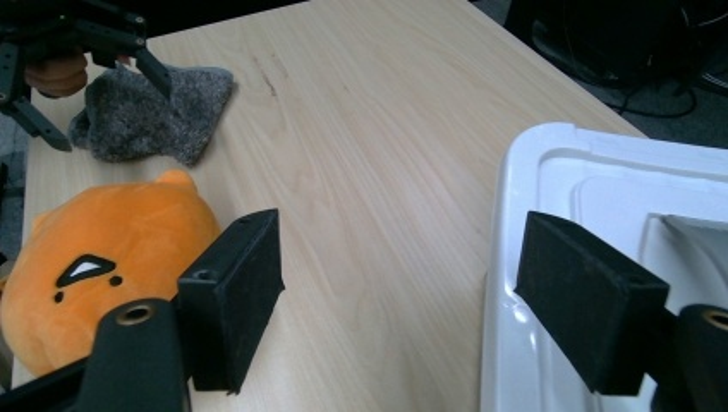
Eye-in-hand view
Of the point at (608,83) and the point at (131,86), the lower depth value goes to the point at (131,86).
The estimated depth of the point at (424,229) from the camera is 33.2 centimetres.
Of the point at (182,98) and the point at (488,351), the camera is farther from the point at (182,98).
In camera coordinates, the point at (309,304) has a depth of 29.2 centimetres.
